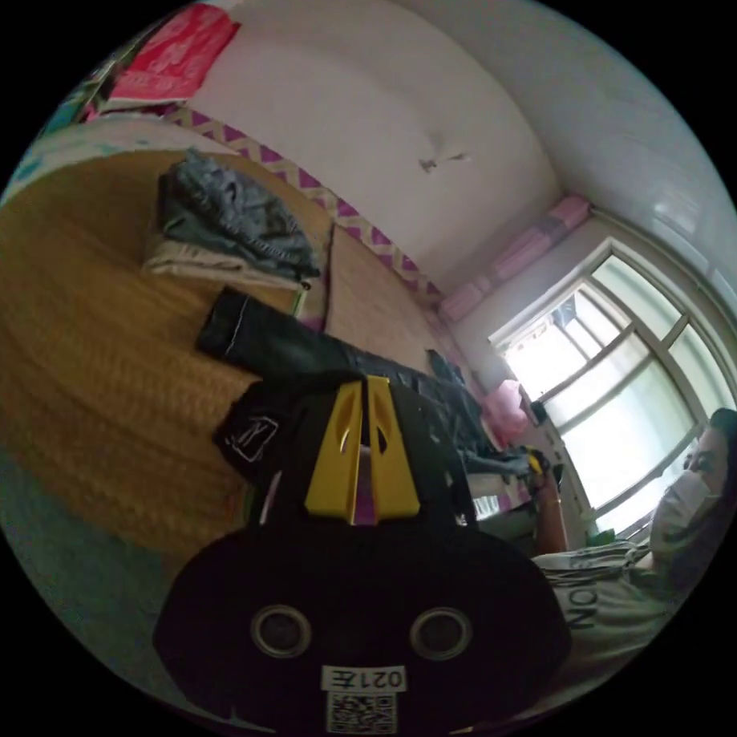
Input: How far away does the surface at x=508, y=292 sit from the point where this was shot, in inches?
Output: About 92.1 in from the camera.
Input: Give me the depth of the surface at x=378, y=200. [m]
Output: The camera is 2.035 m from the surface at x=378, y=200.
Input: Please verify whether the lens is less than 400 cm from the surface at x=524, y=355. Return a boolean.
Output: True
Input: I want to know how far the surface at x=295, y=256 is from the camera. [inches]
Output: Approximately 21.8 in.
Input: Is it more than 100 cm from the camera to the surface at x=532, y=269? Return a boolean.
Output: True
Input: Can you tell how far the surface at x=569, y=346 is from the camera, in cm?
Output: Roughly 193.6 cm from the viewpoint.
